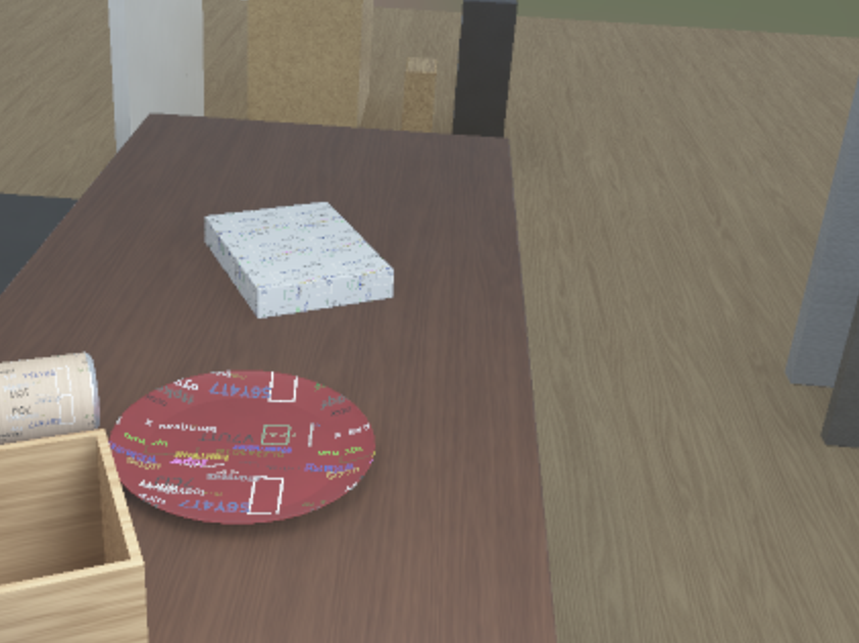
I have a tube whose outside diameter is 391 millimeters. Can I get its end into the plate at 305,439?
no
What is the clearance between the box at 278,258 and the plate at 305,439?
125 millimeters
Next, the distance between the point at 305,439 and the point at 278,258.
291 millimeters
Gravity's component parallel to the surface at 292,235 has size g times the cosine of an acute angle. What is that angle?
90°
